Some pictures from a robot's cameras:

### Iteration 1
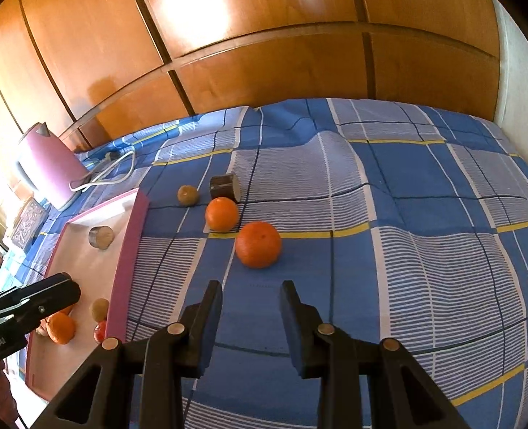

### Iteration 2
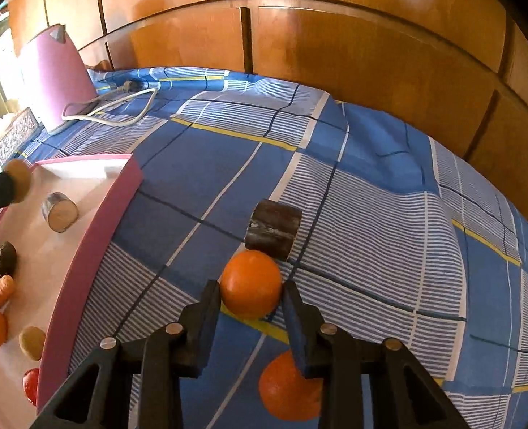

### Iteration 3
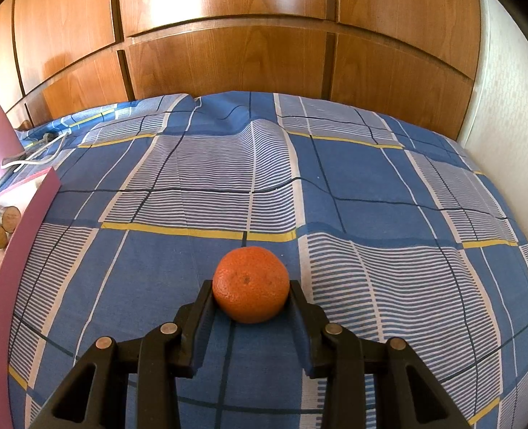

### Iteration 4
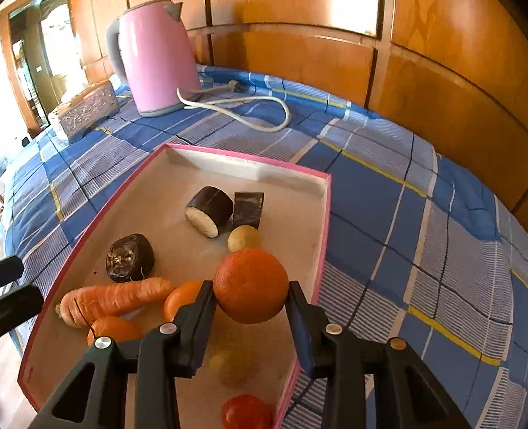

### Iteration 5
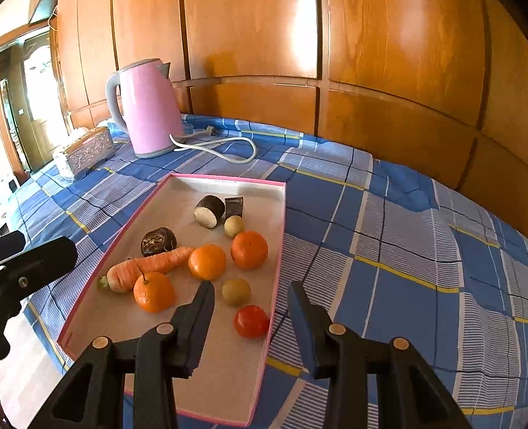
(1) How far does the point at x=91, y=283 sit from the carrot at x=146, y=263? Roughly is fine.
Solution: 7 centimetres.
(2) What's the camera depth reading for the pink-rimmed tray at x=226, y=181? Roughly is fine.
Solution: 33 centimetres.
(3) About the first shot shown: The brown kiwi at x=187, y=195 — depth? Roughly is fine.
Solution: 26 centimetres.
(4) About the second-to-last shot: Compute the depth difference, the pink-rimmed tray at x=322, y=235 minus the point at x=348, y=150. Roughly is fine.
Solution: -12 centimetres.
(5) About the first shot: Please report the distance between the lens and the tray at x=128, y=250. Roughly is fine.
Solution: 22 centimetres.
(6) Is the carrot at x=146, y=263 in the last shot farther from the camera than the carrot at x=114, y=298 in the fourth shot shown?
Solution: Yes.
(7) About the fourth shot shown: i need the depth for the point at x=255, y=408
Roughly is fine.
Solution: 9 centimetres.
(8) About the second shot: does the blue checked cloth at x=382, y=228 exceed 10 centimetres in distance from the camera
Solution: Yes.
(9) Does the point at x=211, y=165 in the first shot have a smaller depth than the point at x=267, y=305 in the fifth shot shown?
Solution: No.
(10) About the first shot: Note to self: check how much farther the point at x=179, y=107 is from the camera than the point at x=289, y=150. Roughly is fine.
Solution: 14 centimetres.
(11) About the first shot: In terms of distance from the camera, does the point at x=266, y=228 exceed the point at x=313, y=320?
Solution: Yes.
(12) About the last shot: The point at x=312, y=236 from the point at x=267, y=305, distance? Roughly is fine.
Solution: 12 centimetres.
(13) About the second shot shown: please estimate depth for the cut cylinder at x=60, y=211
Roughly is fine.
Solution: 13 centimetres.
